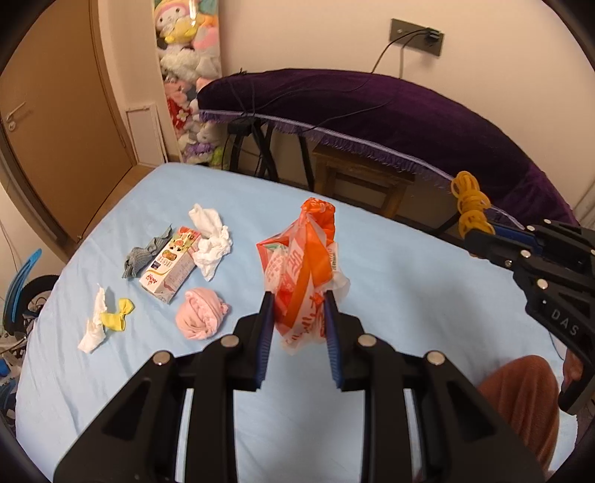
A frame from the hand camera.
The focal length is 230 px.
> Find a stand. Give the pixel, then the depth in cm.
column 265, row 152, 65.2 cm
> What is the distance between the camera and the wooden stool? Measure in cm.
around 93.6 cm
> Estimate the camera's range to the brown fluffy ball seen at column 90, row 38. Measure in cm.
not in the image
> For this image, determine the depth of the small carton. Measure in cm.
around 29.3 cm
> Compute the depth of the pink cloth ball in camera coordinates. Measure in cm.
around 26.1 cm
